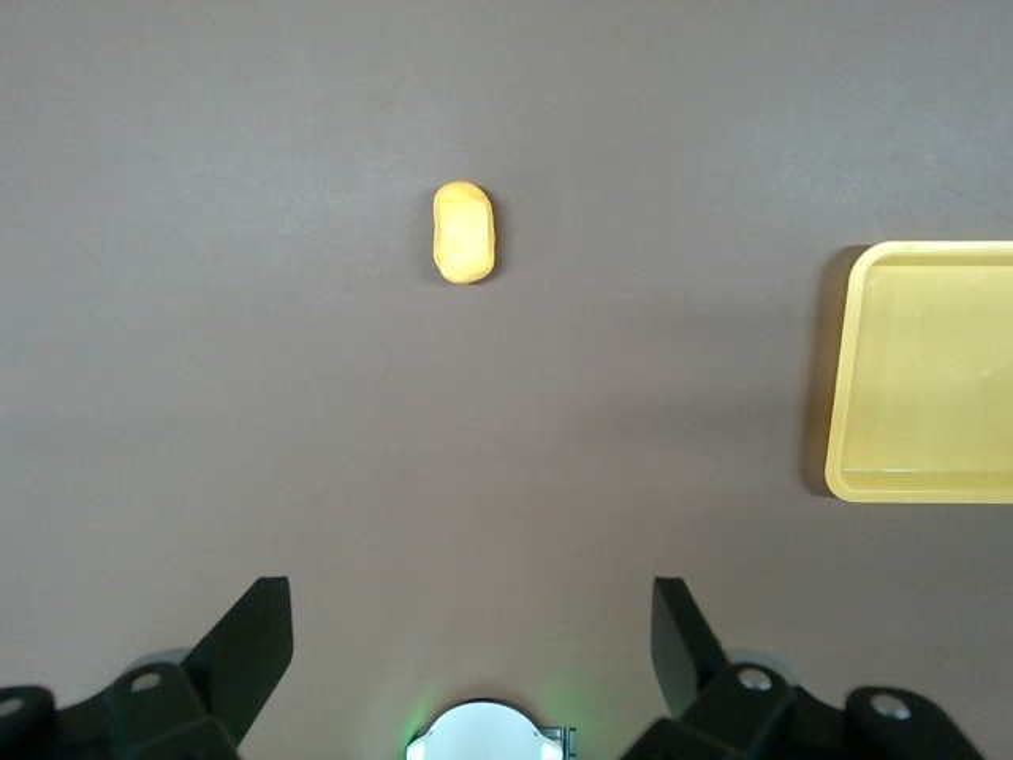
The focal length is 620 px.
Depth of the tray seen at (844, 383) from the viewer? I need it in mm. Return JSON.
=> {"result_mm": 595}
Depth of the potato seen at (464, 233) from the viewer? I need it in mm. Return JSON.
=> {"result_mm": 547}
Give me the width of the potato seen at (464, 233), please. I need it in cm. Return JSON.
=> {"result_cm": 5.8}
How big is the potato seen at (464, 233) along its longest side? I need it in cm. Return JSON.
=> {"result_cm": 9.1}
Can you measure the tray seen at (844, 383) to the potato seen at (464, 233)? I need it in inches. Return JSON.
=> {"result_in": 15.5}
